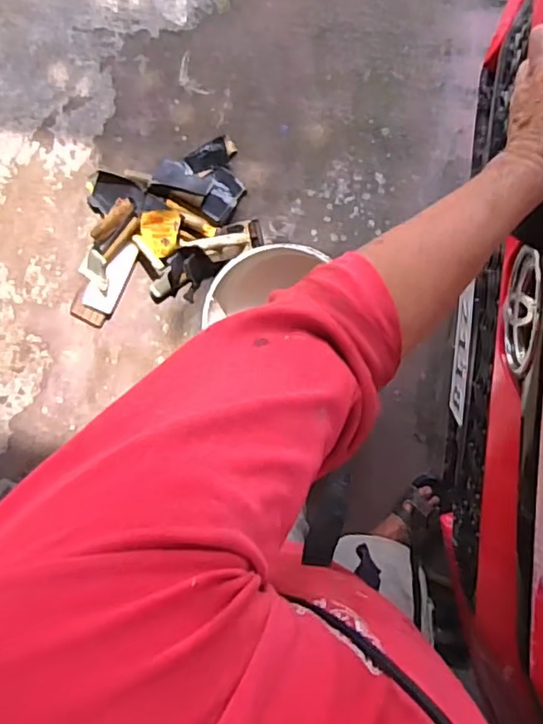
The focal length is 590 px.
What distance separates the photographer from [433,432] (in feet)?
4.632

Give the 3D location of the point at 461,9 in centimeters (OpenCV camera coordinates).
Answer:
(44.0, -81.9, 123.0)

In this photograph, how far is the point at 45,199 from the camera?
4.907 feet

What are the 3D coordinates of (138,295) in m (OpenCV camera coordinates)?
(-0.324, -0.171, 1.480)

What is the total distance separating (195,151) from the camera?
140.8 cm

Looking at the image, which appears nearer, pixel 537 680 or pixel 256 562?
pixel 256 562

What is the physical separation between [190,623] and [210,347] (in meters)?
0.181

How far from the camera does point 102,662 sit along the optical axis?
196mm

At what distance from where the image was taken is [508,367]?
0.605 m

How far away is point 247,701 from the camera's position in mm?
222

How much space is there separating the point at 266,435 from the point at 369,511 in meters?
1.205

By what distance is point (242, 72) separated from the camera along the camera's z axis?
54.05 inches

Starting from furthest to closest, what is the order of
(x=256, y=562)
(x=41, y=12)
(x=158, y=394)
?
(x=41, y=12), (x=158, y=394), (x=256, y=562)

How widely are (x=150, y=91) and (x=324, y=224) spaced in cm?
54.1

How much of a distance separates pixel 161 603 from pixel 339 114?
130.2cm

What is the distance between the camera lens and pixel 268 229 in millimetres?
1399

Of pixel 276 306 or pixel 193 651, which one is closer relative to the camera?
pixel 193 651

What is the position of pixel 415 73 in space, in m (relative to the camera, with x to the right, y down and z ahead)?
(0.337, -0.677, 1.274)

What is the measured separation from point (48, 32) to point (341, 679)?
1613mm

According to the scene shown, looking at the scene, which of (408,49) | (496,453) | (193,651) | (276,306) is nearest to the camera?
(193,651)

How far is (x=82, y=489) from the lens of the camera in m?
0.248

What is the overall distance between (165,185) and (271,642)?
4.271 ft

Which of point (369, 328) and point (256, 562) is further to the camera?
point (369, 328)
